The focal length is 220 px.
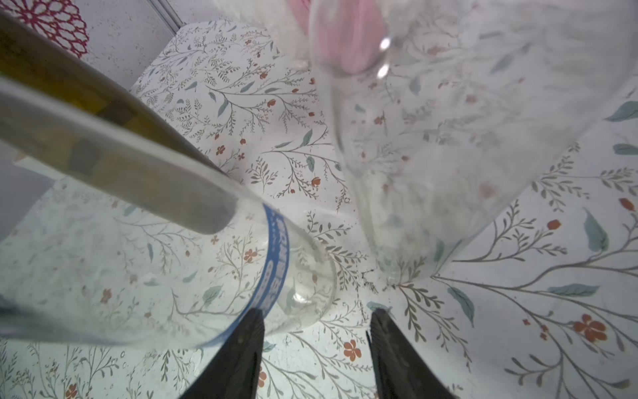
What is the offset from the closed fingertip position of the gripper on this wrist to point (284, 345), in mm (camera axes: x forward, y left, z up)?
(110, 30, -79)

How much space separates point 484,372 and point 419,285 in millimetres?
64

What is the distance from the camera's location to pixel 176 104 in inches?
17.67

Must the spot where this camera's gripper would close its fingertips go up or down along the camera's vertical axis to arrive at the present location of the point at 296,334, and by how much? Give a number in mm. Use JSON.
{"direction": "down", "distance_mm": 69}

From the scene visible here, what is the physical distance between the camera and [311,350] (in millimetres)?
197

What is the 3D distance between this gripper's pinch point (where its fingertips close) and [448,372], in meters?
0.139

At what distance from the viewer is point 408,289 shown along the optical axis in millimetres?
194

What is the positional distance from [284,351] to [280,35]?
0.367 m

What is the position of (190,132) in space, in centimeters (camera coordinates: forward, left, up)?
(39.4, 22.1, 10.3)

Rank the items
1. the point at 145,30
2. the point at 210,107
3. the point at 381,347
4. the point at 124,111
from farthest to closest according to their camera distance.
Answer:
the point at 145,30 > the point at 210,107 > the point at 124,111 > the point at 381,347

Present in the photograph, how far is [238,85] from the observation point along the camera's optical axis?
1.336 ft

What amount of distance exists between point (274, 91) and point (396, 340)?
14.57 inches

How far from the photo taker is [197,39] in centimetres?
55.4

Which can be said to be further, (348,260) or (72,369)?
(72,369)

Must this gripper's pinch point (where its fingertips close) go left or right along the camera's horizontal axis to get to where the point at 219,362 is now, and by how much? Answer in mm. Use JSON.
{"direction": "left", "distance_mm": 29}

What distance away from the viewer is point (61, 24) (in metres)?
0.480

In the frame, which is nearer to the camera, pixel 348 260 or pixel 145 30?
pixel 348 260

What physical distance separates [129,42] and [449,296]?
843 millimetres

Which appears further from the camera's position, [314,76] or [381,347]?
[314,76]

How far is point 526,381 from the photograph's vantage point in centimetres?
15.1

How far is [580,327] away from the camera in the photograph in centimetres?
15.3

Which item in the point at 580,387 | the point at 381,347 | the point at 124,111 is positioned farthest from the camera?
the point at 124,111

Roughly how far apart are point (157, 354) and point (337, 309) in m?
0.203

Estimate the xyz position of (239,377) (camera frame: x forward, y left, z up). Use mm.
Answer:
(71, 24, -54)

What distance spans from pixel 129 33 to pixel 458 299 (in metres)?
0.856

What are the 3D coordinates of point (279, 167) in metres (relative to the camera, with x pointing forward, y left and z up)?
(0.297, 0.048, 0.035)

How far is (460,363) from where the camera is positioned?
0.164 m
